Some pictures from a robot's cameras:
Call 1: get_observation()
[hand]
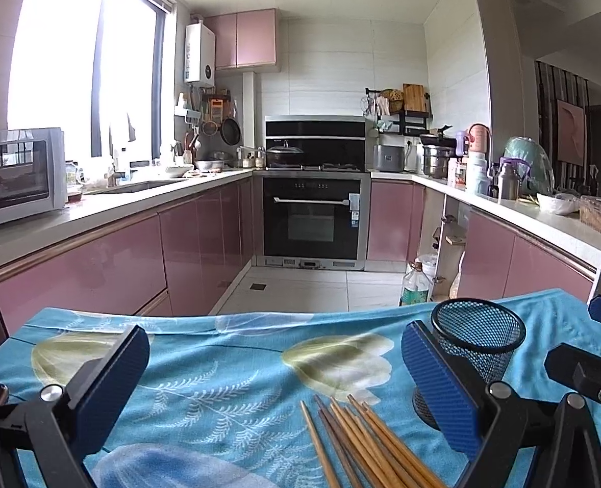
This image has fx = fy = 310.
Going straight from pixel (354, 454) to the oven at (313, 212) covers 2.279 metres.
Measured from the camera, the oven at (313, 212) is 2.450 metres away.
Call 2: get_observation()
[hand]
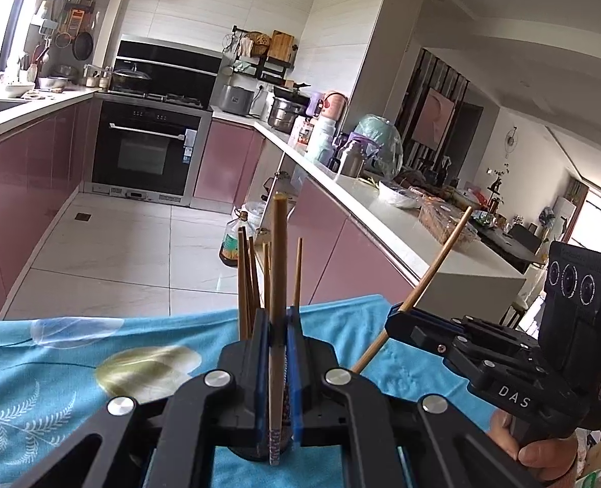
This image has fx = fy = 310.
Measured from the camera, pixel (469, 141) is 4.013 metres away.
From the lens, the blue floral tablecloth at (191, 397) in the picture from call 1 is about 0.263 metres away.
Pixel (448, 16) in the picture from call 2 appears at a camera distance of 2.116 metres.
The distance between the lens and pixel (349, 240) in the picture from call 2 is 1.056 metres.
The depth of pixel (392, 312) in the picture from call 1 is 0.423 metres.
